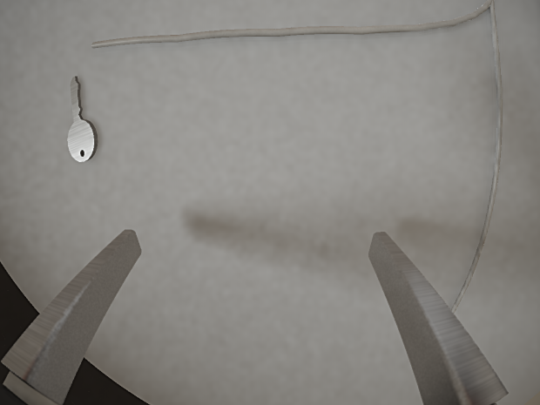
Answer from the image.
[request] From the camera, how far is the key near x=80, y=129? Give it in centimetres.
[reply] 10.0 centimetres
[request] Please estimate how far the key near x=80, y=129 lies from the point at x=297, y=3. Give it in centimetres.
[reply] 12.4 centimetres
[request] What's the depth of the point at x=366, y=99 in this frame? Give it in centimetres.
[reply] 9.3 centimetres
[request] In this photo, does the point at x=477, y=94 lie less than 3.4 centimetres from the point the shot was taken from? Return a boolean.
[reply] False
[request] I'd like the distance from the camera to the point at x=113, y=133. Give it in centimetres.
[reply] 10.4 centimetres
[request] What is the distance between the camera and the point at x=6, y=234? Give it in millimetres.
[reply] 137 millimetres
